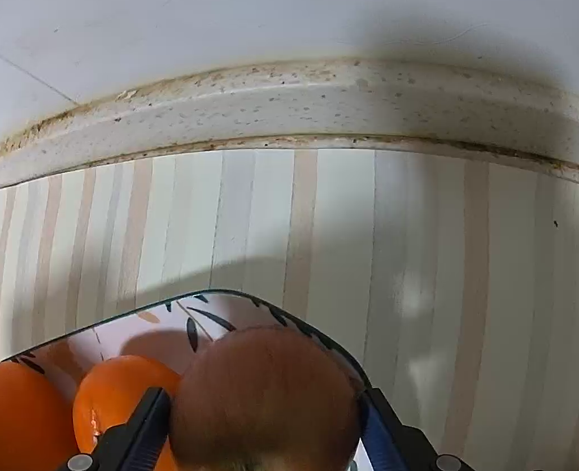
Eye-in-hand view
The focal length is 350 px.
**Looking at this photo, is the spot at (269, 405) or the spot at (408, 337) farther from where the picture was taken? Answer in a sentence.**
My answer is the spot at (408, 337).

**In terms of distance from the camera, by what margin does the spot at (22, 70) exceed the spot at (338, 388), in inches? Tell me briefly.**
Around 0.9 inches, I think.

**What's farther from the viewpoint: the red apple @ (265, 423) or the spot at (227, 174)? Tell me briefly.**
The spot at (227, 174).

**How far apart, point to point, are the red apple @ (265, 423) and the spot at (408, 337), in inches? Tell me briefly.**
Estimated: 3.5 inches.

